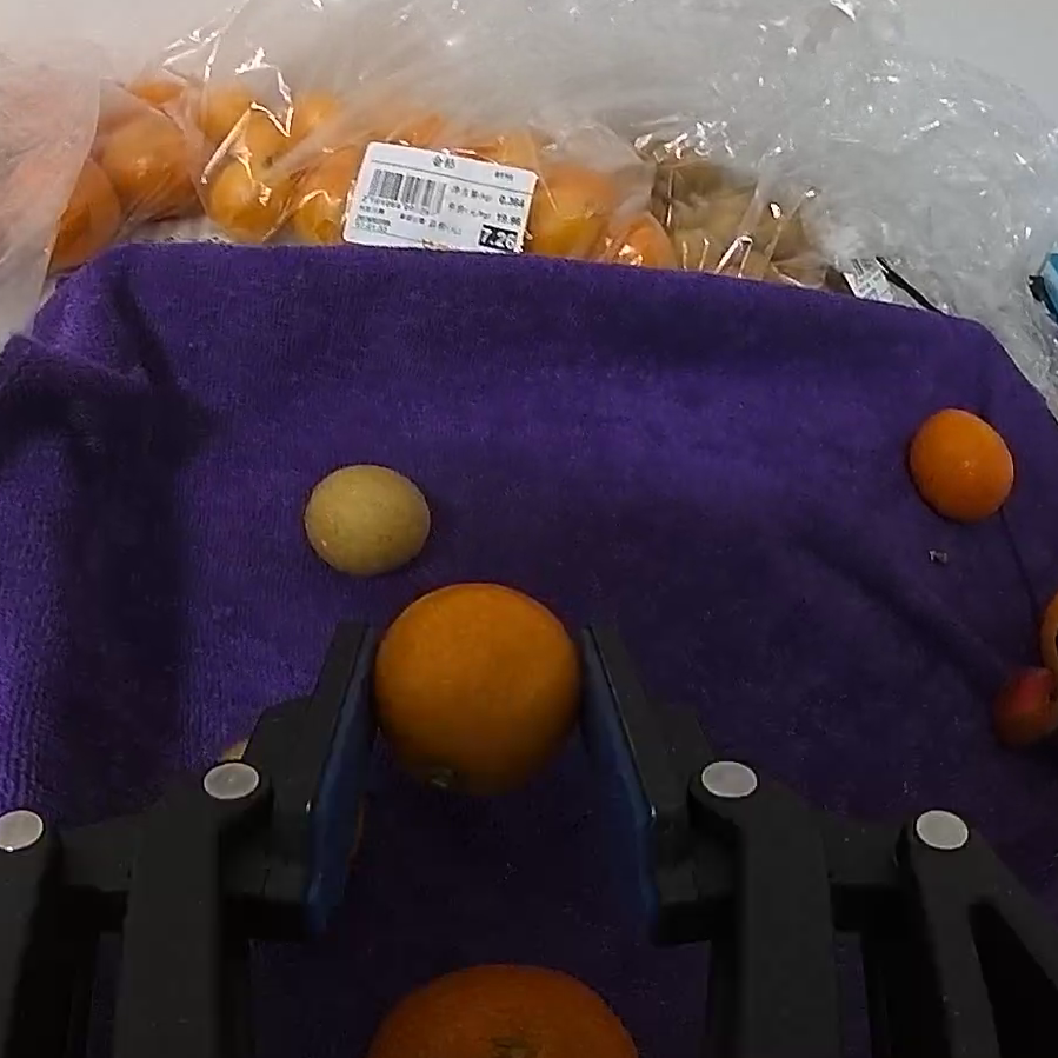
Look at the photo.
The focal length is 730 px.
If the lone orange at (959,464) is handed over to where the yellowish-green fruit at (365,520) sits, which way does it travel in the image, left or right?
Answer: Left
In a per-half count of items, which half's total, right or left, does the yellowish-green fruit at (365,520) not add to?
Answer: Right
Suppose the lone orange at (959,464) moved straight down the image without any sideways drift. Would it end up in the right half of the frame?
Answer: Yes
